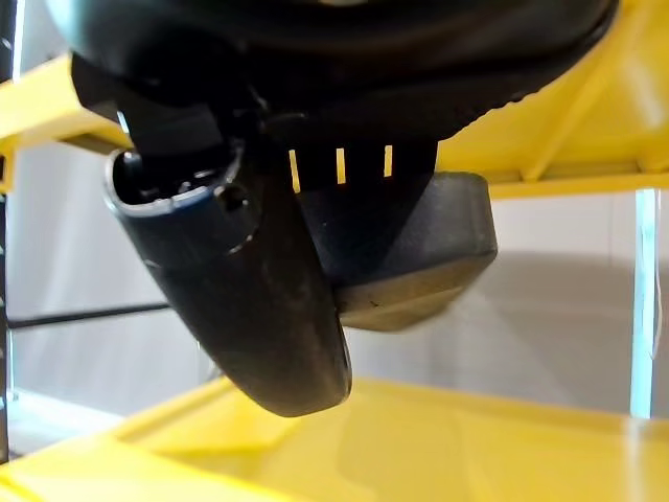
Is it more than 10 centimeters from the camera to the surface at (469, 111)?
No.
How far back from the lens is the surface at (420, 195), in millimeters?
97 millimeters.
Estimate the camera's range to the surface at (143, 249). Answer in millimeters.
61 millimeters.
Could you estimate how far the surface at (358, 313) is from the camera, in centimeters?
9.6 centimeters.
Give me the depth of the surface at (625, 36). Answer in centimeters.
14.5 centimeters.
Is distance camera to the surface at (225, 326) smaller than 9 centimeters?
Yes.
